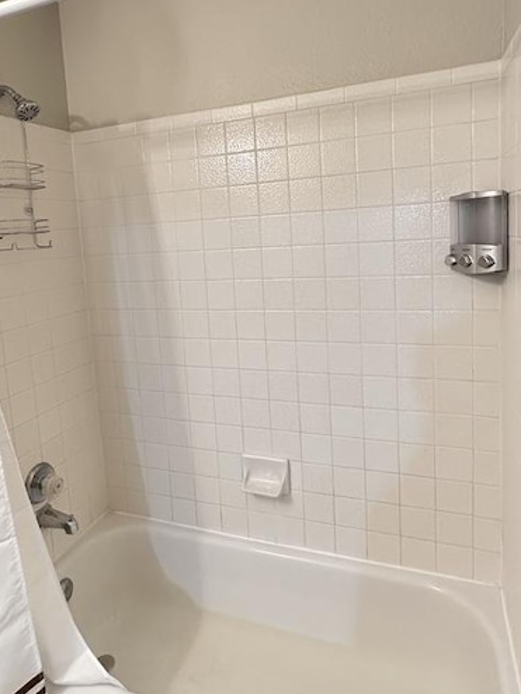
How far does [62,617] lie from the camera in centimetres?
127

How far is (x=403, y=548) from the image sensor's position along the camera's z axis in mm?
1661

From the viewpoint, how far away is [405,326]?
58.4 inches

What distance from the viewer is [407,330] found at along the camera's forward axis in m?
1.48

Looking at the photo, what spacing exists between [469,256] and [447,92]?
46 centimetres

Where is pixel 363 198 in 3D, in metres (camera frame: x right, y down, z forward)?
(0.30, -0.46, 1.43)

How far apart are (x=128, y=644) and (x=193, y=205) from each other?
1.52 meters

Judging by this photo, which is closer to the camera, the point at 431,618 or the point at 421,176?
the point at 421,176

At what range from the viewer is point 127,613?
188 cm

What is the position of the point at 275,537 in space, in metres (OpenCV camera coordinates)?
(0.05, 0.65, 1.80)

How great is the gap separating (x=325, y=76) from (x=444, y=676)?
180 cm

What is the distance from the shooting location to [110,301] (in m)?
1.79

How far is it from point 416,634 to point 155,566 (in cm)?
93

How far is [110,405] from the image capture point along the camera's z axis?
1.90 meters

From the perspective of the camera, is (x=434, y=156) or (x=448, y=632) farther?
(x=448, y=632)

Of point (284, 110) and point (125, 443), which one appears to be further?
point (125, 443)

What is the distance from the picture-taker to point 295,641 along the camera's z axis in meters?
1.76

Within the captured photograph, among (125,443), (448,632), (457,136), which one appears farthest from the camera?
(125,443)

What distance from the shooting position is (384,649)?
1681 mm

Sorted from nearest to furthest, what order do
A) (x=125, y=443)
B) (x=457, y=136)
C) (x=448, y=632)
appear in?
(x=457, y=136) < (x=448, y=632) < (x=125, y=443)

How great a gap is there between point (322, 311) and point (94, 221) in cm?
90

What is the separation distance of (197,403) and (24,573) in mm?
758

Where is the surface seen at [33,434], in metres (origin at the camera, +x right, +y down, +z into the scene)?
(-0.75, 0.27, 1.59)
